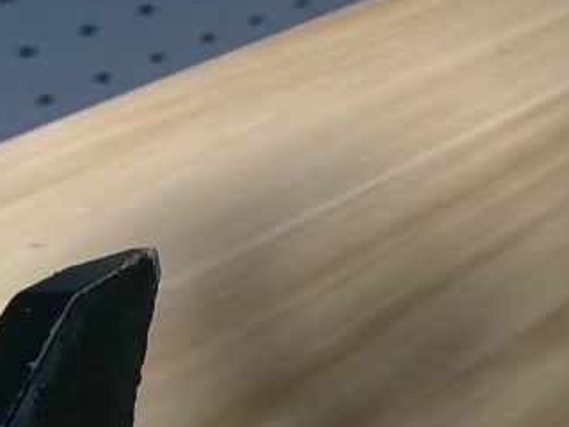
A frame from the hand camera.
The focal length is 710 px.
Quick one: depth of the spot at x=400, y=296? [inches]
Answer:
10.7 in
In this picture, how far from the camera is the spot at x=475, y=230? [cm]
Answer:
29.0 cm
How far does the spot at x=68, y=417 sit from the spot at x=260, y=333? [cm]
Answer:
19.4 cm
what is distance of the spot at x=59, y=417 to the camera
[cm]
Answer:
7.0 cm
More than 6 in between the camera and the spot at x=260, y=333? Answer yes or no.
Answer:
Yes
